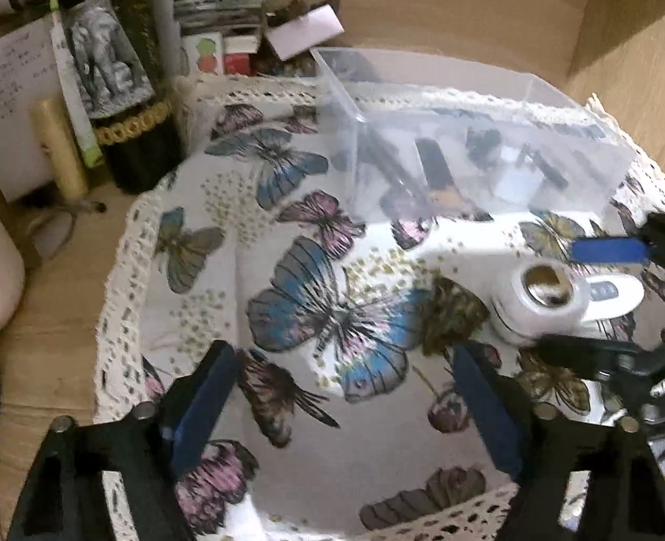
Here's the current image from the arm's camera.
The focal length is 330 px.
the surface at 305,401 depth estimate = 13 centimeters
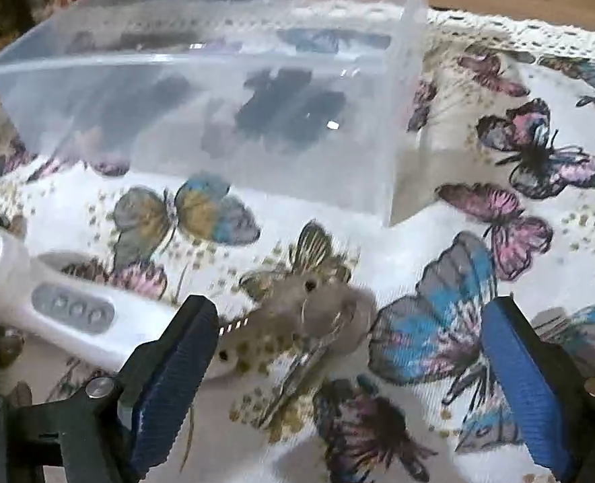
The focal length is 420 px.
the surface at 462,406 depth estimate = 12 centimeters
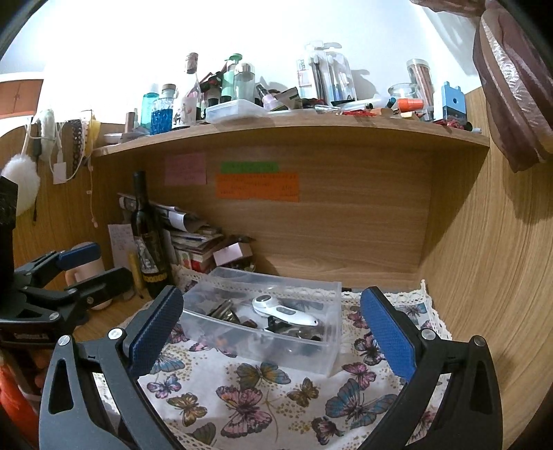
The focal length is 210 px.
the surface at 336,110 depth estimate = 23 centimeters
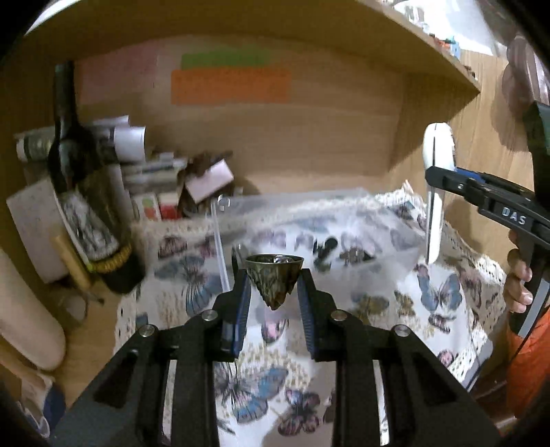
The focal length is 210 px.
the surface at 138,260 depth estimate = 25 centimeters
